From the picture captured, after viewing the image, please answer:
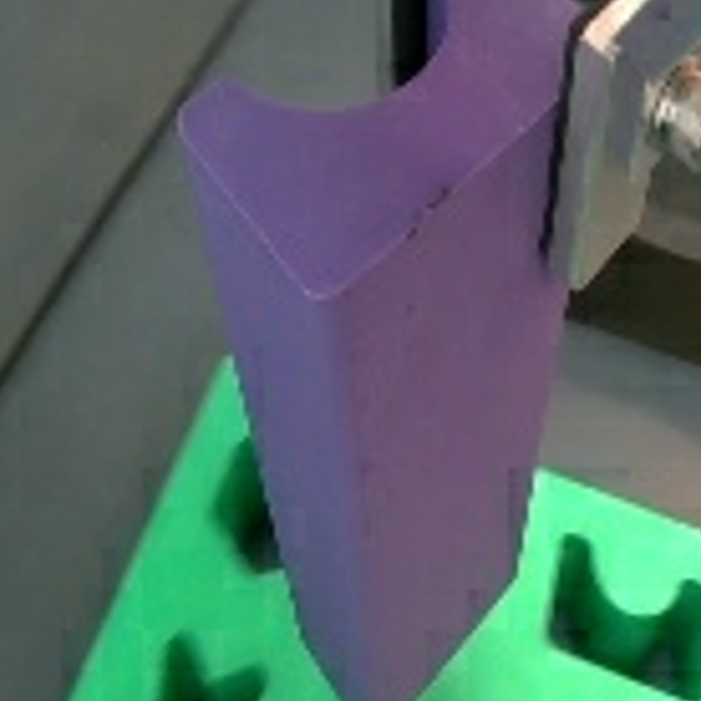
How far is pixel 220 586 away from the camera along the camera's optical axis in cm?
30.9

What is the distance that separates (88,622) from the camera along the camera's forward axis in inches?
14.10

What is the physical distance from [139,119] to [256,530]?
22.2cm

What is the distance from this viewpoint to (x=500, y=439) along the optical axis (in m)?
0.180

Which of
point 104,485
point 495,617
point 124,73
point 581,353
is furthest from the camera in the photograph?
point 124,73

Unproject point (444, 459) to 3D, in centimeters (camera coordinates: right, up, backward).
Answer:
(1.9, -1.7, -16.3)

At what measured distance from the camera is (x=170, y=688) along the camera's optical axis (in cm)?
30.5

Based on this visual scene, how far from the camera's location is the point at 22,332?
0.432m

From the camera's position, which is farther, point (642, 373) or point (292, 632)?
point (642, 373)

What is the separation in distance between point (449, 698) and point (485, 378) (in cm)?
15.6

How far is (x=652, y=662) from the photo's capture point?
33.1 cm

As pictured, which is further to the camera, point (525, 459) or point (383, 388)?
point (525, 459)

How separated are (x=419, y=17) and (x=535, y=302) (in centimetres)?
4.7

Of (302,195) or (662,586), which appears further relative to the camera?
(662,586)

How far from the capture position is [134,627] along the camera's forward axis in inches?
11.92

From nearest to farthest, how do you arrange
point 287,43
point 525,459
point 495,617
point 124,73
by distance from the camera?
point 525,459
point 495,617
point 124,73
point 287,43

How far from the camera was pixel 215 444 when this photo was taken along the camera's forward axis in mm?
338

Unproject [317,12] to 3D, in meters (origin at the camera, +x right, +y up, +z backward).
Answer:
(-0.023, 0.178, -0.558)

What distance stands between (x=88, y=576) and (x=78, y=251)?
15.2 centimetres

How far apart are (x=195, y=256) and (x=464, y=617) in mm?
273

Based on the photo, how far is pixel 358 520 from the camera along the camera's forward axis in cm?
15.1

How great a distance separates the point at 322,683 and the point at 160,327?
20.1 cm

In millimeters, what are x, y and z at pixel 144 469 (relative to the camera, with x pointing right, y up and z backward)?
(-96, -42, -392)
